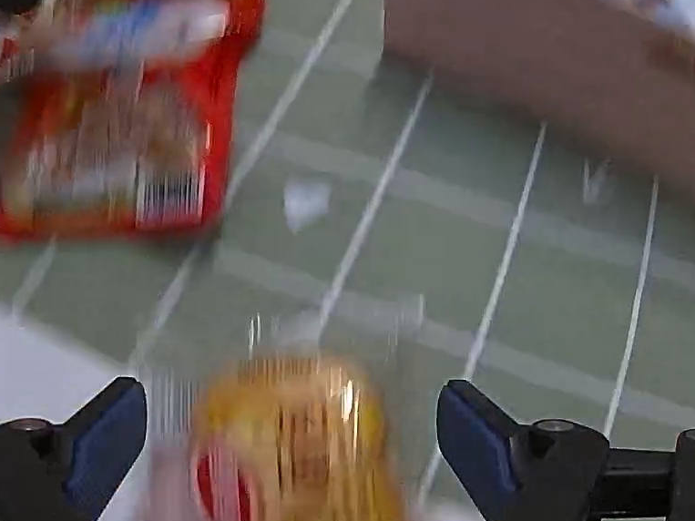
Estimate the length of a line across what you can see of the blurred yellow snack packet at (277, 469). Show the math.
Real size ≈ 4.8 cm
Edges: (192, 477), (392, 460)
Size in the image = √((392 − 192)² + (477 − 460)²) = 201 px
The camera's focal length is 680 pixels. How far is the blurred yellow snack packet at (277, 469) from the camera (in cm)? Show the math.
Depth = focal length × real size ÷ size in the image = 680 × 4.8 ÷ 201 = 16.2 cm
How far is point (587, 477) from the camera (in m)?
0.076
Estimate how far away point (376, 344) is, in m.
0.202
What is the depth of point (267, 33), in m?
0.277
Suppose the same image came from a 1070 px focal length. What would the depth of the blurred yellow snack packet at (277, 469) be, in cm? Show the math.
Depth = focal length × real size ÷ size in the image = 1070 × 4.8 ÷ 201 = 25.6 cm
